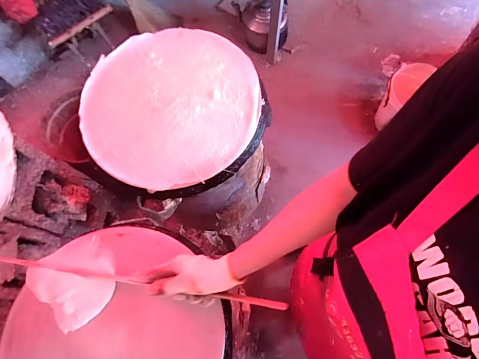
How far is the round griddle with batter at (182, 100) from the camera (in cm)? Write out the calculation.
Endpoints: (78, 114), (263, 114)
Physical span ~ 39.0 cm
Span in pixels = 263 - 78 = 185 px
Focal length ~ 320 px
Distance = focal length * physical span / span in pixels = 320 * 39.0 / 185 = 67.5 cm
